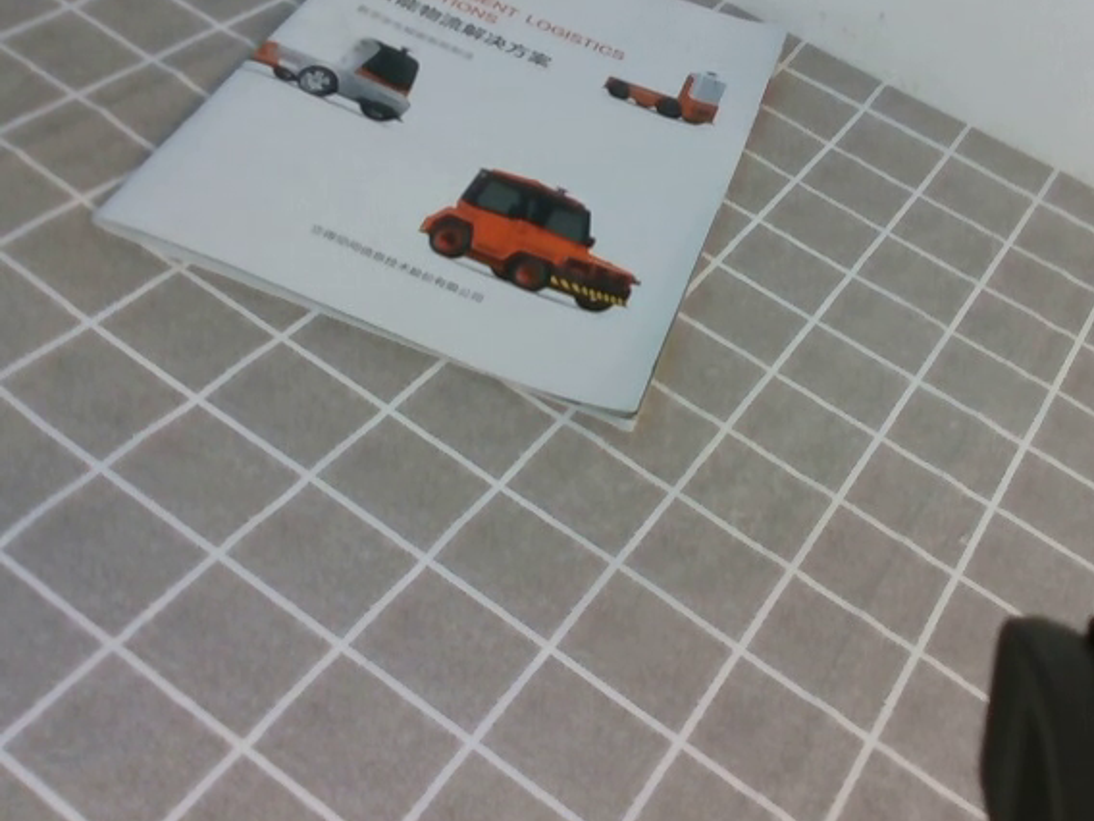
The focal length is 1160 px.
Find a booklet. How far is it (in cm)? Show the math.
Position in the image: (472, 157)
Edge pixels: (250, 56), (708, 229)
Size in the image = √((708 - 250)² + (229 - 56)²) = 490 px
Actual size ≈ 21.1 cm
Distance = focal length · actual size / size in the image = 1160 · 21.1 / 490 = 50.0 cm
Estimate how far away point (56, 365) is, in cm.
38.7
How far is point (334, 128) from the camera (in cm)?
48.9
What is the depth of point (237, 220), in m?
0.444
